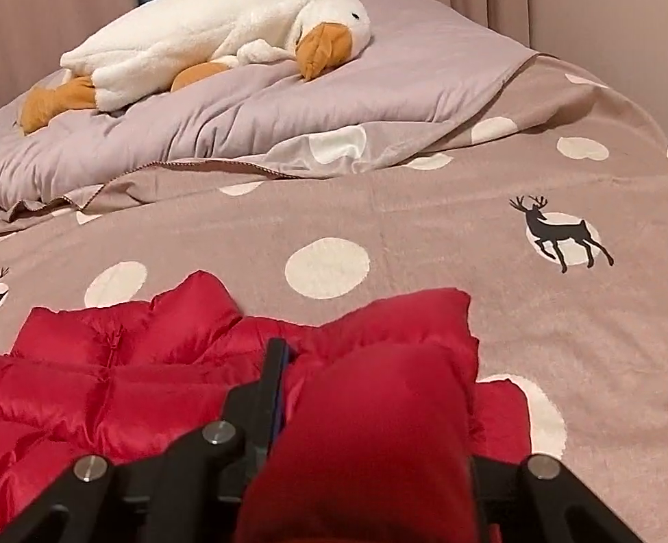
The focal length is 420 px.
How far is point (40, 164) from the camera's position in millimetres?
483

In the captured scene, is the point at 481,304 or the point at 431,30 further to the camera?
the point at 431,30

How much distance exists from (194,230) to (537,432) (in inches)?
13.72

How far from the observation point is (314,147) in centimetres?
47.1

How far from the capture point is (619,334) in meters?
0.234

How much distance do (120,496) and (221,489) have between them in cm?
2.1

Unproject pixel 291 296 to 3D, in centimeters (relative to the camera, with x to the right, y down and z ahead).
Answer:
(-3.2, 1.9, 31.7)

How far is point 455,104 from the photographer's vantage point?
1.570 ft

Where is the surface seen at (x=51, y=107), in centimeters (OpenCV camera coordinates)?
(-53.7, -30.6, 62.4)

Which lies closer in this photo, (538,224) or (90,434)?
(90,434)

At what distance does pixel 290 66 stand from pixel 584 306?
565 millimetres

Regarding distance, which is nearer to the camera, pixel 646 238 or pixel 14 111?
pixel 646 238

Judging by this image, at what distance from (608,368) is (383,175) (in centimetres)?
28.5

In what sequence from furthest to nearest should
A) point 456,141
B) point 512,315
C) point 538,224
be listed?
1. point 456,141
2. point 538,224
3. point 512,315

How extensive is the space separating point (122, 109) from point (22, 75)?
3.085 ft

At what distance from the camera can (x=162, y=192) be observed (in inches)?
17.95

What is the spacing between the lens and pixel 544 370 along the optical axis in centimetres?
22.9

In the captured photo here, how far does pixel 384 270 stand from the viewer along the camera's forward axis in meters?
0.322

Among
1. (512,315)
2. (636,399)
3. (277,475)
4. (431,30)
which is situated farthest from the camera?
(431,30)

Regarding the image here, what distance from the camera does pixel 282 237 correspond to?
374 mm

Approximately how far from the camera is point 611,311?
0.250 metres

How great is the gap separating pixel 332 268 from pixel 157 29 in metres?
0.556

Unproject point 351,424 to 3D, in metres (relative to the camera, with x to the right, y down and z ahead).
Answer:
(0.004, 0.029, 0.076)
